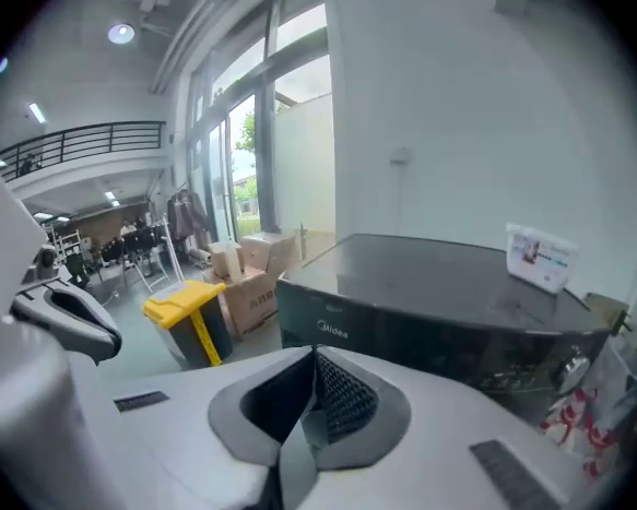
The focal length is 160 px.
* **nearer the camera, the point at 246,237 or the machine at pixel 437,308:** The machine at pixel 437,308.
* **Euclidean the machine at pixel 437,308–the point at 179,153:** 4.6 m.
* **the point at 211,240 camera range:** 2.8 m.
* **closest to lens, the point at 250,217 or the point at 179,153:** The point at 250,217.
* **range the point at 211,240 to the point at 180,149:** 2.3 m.
* **the point at 404,226/the point at 180,149 closer to camera:** The point at 404,226.
